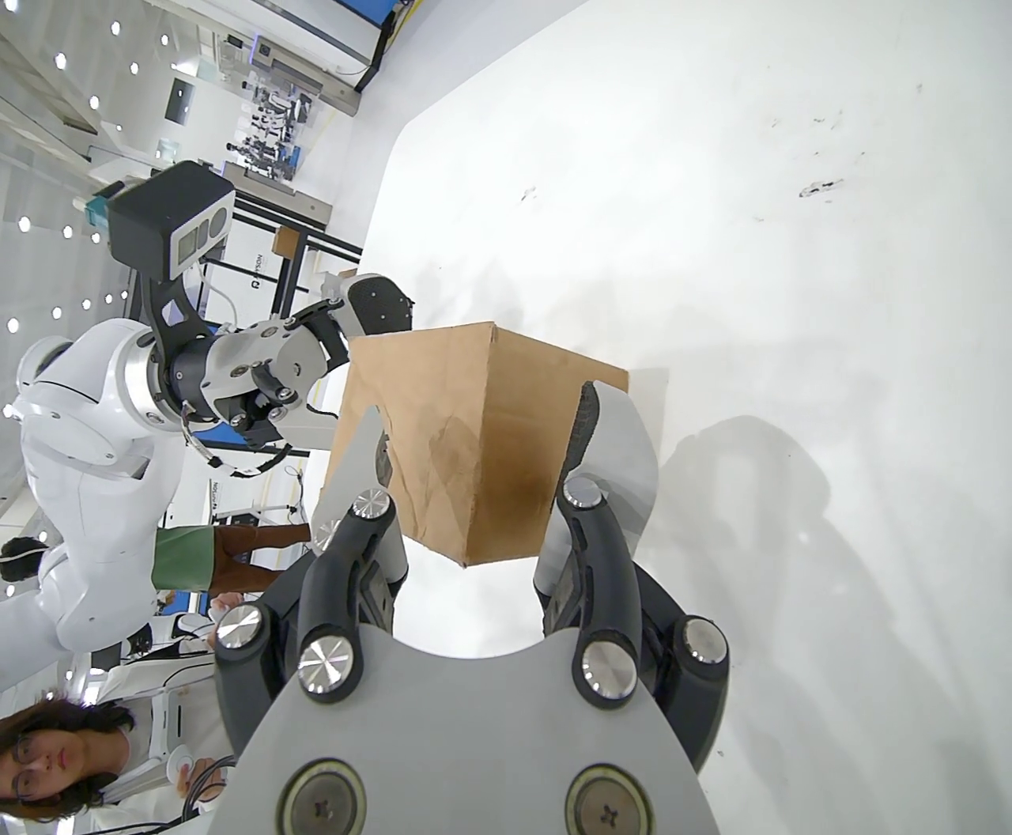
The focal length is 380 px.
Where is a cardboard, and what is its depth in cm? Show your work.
Location: (479, 404)
Edge pixels: (425, 544), (502, 329)
Size in pixels = √((502 − 425)² + (544 − 329)²) = 228 px
Real size ≈ 7.3 cm
Distance = focal length × real size ÷ size in pixels = 380 × 7.3 ÷ 228 = 12.2 cm
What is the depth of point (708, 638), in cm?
6.5
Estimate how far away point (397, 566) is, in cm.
9.0
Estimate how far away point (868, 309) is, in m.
0.104
